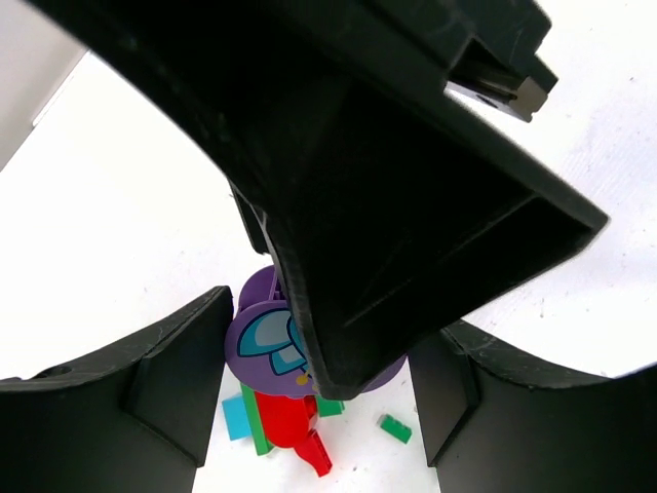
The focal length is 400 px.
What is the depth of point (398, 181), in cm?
6.7
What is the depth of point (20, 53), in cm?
41.5
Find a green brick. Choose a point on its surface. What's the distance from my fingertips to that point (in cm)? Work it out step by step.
Where the fingertips would meet: at (315, 296), depth ≈ 14.9 cm
Green brick: at (388, 423), depth ≈ 32.2 cm
Forward = object depth - fingertip depth = 32.2 - 14.9 = 17.3 cm
Right of the fingertips ≈ 5.2 cm
Down from the fingertips ≈ 12.2 cm
Total distance = sqrt(forward^2 + right^2 + down^2) = sqrt(17.3^2 + 5.2^2 + 12.2^2) = 21.8 cm
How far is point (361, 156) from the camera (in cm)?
6.2
